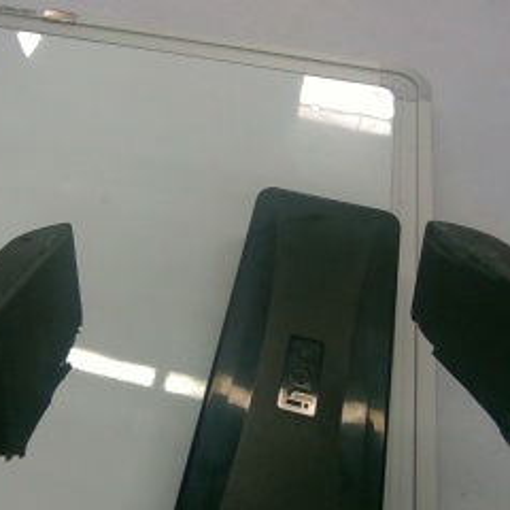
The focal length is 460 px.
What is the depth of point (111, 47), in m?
0.250
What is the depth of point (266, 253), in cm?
15.0
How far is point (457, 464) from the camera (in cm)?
15.1
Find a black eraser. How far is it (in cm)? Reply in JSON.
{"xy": [307, 341], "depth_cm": 13.5}
